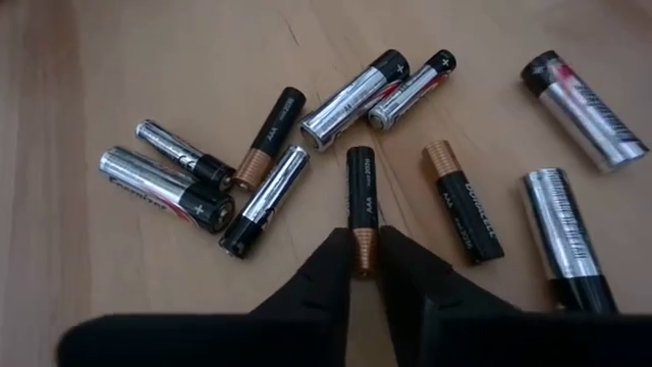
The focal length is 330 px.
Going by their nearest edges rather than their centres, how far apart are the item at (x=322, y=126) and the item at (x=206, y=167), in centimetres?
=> 3
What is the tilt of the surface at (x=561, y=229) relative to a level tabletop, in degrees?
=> 15
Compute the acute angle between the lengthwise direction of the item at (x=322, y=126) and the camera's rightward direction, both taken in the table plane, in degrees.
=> 43
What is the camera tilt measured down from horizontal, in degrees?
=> 66
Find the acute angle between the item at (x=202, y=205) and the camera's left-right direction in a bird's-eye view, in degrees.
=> 25
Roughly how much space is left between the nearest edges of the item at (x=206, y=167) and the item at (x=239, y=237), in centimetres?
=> 1
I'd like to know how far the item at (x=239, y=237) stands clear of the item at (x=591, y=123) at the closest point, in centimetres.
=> 9
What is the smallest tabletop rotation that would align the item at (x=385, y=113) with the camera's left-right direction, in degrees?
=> 43
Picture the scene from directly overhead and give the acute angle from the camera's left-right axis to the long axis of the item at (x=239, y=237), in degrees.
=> 58
